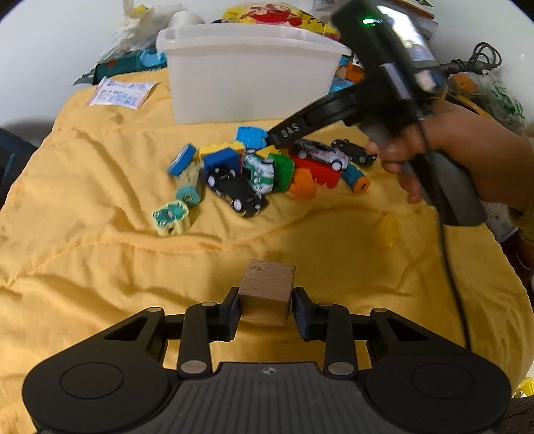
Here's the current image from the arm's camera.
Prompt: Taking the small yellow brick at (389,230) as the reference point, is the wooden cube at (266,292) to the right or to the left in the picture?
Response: left

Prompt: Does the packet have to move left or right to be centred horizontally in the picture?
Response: right

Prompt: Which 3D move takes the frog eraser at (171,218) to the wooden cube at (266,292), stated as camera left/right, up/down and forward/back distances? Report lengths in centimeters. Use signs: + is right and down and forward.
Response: (+7.8, +4.5, -6.5)

